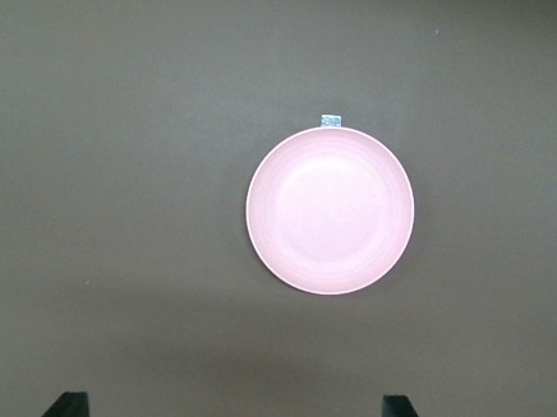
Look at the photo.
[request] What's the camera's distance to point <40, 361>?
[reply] 599mm
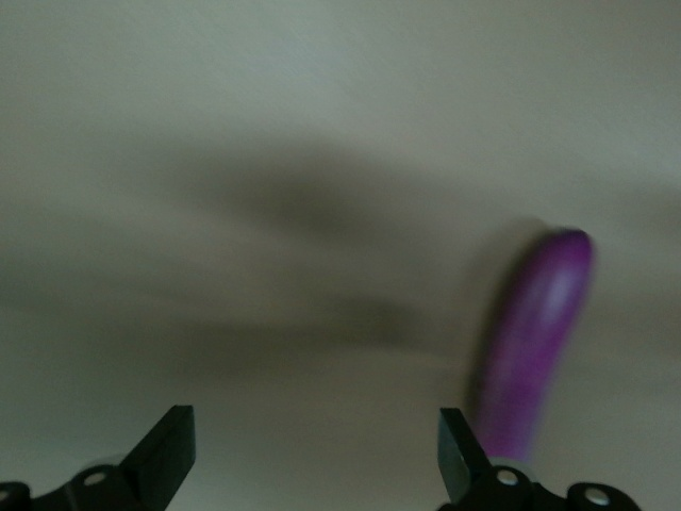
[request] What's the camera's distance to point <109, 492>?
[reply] 97mm
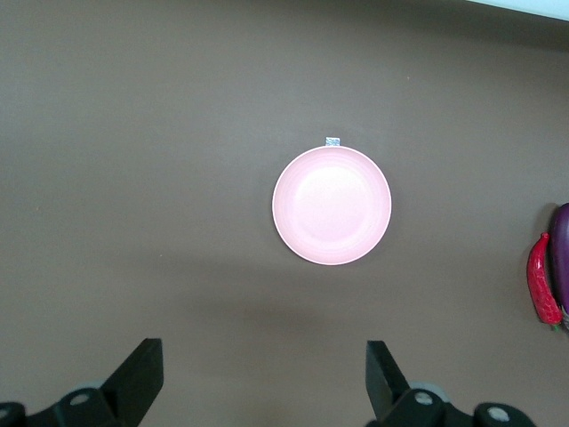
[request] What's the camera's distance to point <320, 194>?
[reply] 588mm
